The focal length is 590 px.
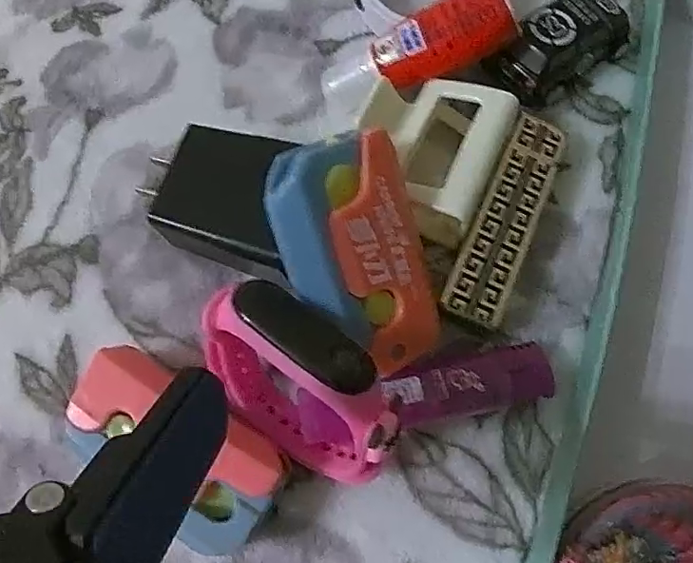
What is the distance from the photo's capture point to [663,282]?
191 millimetres

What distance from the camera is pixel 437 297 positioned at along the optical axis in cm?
18.4

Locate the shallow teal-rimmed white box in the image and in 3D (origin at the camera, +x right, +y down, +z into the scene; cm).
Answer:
(625, 220), at (8.8, -1.8, 17.1)

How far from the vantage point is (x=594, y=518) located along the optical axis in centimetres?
15.3

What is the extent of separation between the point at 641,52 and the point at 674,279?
0.099 m

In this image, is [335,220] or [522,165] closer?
[335,220]

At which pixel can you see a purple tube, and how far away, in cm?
[471,383], 17.7 cm

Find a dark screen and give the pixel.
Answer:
(300,375)

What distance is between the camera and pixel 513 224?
18.8 centimetres

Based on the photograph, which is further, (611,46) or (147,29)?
(147,29)

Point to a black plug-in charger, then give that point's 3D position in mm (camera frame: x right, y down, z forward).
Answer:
[215, 199], at (-42, -25, 182)

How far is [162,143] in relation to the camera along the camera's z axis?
0.718 feet

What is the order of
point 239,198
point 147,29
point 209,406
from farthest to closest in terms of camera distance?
1. point 147,29
2. point 239,198
3. point 209,406

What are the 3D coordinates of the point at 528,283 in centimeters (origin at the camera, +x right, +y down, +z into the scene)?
(6.3, 0.1, 19.7)

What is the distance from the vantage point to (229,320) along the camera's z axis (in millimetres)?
157

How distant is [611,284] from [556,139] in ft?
0.206

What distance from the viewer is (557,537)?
0.474 feet

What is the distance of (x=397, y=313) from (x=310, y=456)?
0.173 feet

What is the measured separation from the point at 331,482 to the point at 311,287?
6.6 cm

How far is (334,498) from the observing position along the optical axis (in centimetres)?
18.1

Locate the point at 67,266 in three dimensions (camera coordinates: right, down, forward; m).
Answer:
(-0.108, -0.002, 0.206)
